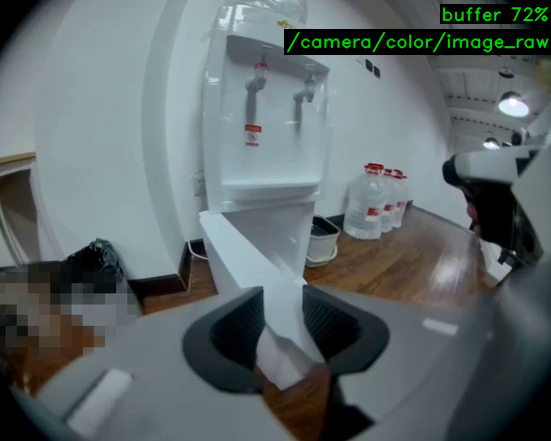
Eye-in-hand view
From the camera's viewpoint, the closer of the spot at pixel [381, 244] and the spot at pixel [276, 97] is the spot at pixel [276, 97].
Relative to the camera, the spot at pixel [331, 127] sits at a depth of 28.7 cm.
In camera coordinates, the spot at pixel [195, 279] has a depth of 52.1 cm.
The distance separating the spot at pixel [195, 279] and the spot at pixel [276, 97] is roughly 68.1 cm.
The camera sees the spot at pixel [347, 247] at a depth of 78.4 cm.
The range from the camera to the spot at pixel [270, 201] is 28.7 cm.
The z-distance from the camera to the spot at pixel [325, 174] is 33.6 cm.
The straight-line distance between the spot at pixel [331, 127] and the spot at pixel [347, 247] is 69.8 cm.
